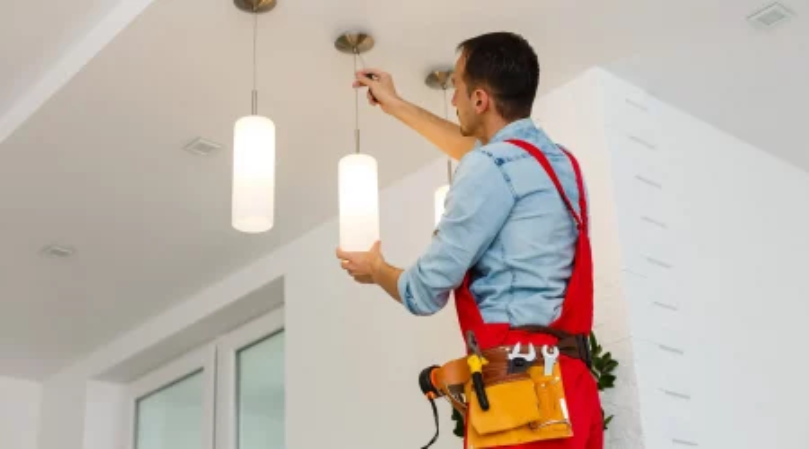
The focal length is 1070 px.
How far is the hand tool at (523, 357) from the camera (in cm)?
148.3
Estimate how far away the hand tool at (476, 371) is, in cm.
149.6
